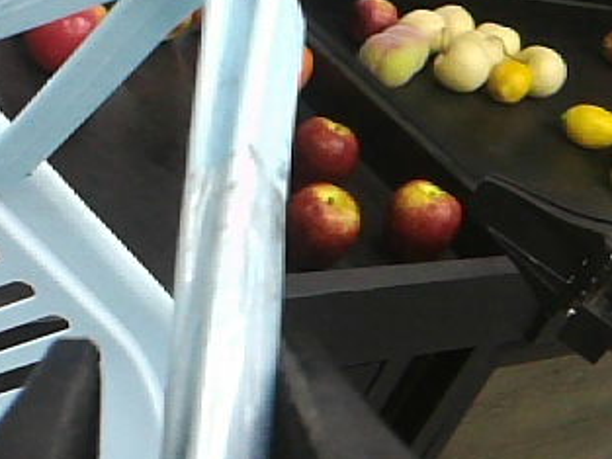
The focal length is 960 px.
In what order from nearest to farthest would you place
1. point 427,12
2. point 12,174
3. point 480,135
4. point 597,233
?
point 12,174, point 597,233, point 480,135, point 427,12

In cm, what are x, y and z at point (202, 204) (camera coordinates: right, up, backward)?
(-1.3, 0.3, -12.4)

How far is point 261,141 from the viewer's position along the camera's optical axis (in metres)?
0.13

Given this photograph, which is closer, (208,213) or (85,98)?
(208,213)

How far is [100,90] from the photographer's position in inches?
8.21

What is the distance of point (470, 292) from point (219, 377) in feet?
2.78

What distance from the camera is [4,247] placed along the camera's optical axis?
258 millimetres

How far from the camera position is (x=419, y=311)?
0.91 metres

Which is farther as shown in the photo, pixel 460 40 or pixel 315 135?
pixel 460 40

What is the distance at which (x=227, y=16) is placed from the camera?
5.91 inches

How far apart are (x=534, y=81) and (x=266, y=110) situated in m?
1.50

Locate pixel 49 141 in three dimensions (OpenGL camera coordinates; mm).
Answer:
(-62, 21, -228)

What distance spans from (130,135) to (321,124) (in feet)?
0.68

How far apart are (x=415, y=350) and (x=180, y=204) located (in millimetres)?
266

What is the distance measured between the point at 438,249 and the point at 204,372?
920 mm

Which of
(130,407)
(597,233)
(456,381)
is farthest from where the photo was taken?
(456,381)

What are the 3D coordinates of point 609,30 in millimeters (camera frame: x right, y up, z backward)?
(609, 408, -2043)

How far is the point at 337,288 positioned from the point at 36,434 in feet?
2.42

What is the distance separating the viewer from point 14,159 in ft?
0.77

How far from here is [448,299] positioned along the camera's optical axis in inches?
36.53

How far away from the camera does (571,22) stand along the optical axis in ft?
6.45

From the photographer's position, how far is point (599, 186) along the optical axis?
141.0cm

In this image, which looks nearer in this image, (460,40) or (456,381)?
(456,381)
